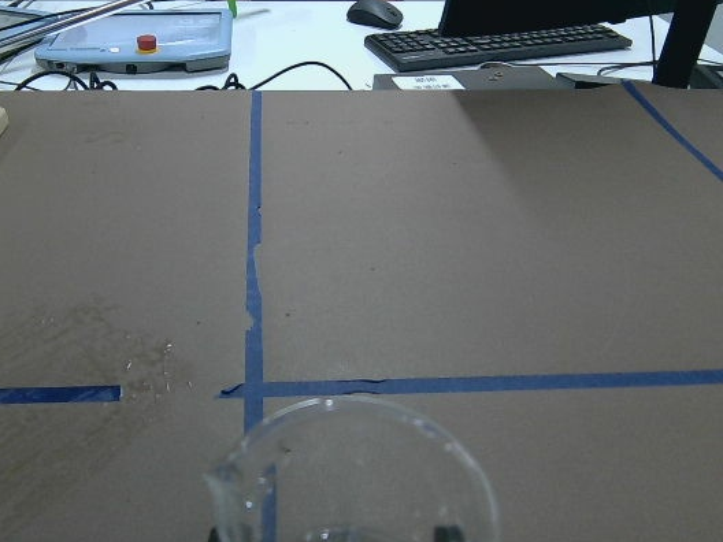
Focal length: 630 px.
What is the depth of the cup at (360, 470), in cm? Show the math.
Real size ≈ 12.6 cm
Edge pixels: (211, 470), (481, 470)
Size in the image = 481 - 211 = 270 px
Depth = focal length · real size / size in the image = 630 · 12.6 / 270 = 29.4 cm
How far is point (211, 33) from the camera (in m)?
1.028
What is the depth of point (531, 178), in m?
0.530
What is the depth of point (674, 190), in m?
0.517
